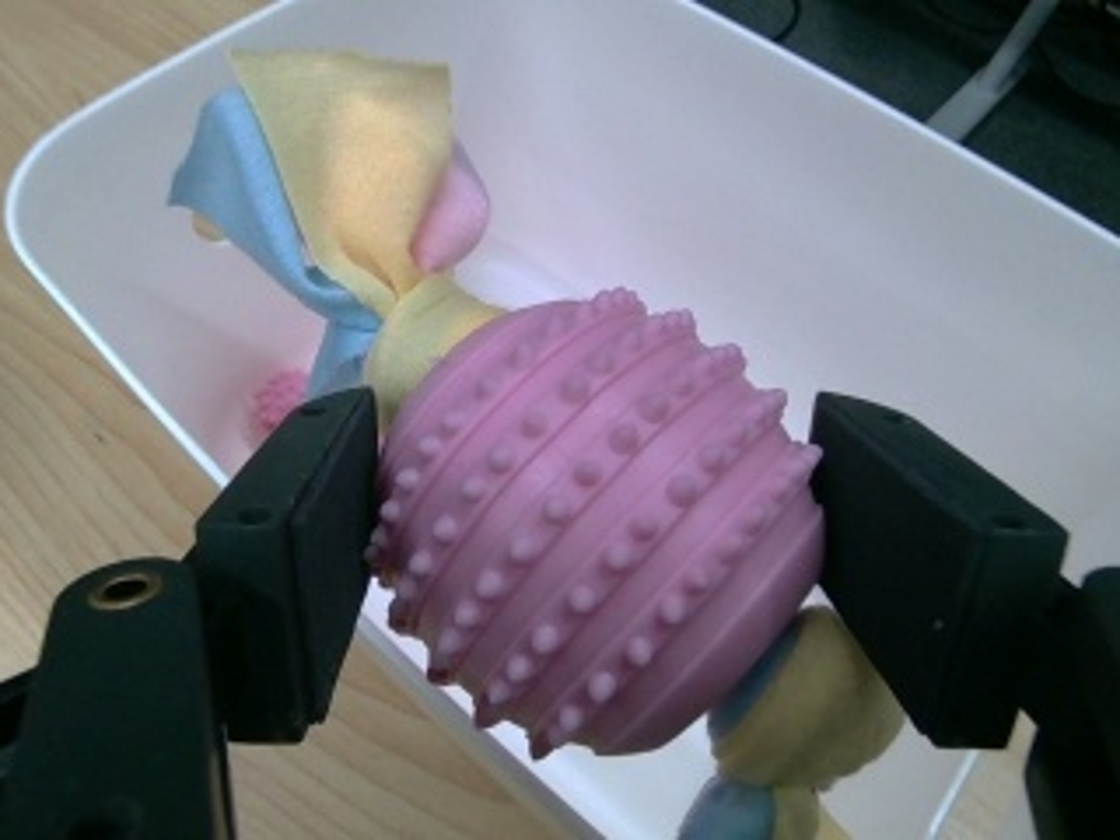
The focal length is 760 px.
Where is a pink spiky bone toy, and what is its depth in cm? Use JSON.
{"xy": [596, 551], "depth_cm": 7.9}
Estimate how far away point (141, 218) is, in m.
0.205
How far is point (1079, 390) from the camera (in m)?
0.204
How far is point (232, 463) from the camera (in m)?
0.271
